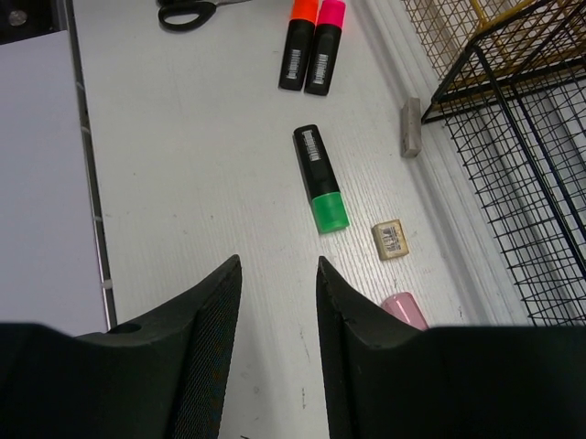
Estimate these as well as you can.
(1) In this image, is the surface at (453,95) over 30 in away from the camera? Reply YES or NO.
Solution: NO
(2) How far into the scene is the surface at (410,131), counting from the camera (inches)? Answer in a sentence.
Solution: The surface at (410,131) is at a depth of 13.0 in.
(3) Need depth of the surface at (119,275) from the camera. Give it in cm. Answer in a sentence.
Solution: Measured from the camera, the surface at (119,275) is 32.5 cm away.
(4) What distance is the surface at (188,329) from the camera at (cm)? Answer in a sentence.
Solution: The range from the camera to the surface at (188,329) is 7.6 cm.
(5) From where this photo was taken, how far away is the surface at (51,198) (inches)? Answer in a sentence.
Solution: The surface at (51,198) lies at roughly 13.5 in from the camera.
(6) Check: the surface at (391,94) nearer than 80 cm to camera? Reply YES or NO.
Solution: YES
